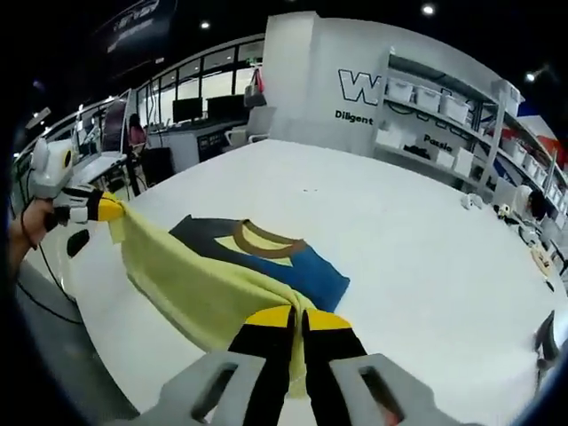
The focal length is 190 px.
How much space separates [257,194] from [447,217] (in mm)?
614

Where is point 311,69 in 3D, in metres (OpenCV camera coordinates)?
(0.215, -2.024, 1.880)

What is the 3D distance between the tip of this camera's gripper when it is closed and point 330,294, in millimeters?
128

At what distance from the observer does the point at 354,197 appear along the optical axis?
51.0 cm

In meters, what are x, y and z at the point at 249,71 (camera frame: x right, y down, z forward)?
(-0.853, -2.847, 2.625)

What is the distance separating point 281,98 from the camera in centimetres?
217.1

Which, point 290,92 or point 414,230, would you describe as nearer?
point 414,230

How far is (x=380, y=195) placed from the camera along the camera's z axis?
54.1cm

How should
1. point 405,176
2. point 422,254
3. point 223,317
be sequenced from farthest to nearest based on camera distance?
1. point 405,176
2. point 422,254
3. point 223,317

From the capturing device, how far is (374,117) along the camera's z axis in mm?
2095

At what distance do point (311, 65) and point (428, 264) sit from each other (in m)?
2.67

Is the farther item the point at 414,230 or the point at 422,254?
the point at 414,230

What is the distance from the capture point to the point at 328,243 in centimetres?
34.5

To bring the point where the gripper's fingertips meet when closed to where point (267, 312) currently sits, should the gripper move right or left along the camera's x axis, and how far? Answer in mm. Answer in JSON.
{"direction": "left", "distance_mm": 27}

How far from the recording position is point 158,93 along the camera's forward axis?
3255 mm

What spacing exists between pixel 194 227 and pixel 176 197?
0.20 metres

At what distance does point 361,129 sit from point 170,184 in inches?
97.50

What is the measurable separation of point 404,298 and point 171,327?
34.1cm

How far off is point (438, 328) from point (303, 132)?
1.18 meters

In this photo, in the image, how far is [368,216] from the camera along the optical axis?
436mm

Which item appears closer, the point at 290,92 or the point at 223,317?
the point at 223,317

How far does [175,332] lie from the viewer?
6.78 inches

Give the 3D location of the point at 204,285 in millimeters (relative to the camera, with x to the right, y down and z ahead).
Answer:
(-83, 58, 151)

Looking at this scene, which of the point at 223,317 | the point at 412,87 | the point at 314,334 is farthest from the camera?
the point at 412,87

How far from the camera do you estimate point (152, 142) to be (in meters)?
1.92

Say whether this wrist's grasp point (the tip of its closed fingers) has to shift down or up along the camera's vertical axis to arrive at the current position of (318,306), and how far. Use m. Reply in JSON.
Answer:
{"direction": "down", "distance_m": 0.055}

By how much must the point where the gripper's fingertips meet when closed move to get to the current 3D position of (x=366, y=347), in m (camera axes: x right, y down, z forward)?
(0.079, 0.103, 0.056)
